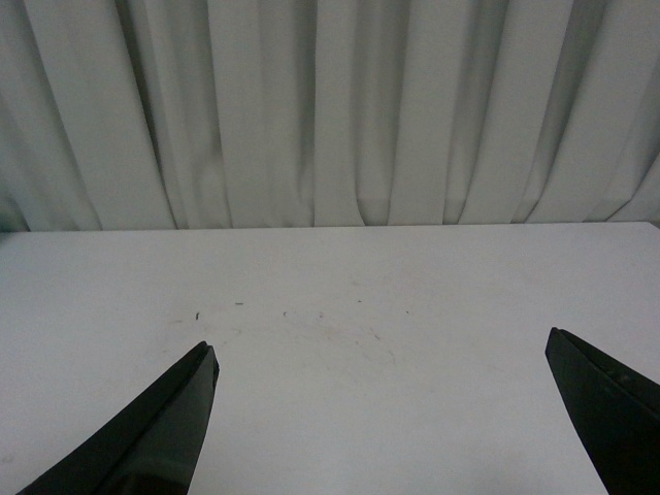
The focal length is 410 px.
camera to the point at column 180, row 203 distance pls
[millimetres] ~655 mm
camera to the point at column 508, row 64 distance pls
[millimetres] ~530 mm
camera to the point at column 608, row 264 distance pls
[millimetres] ~615 mm
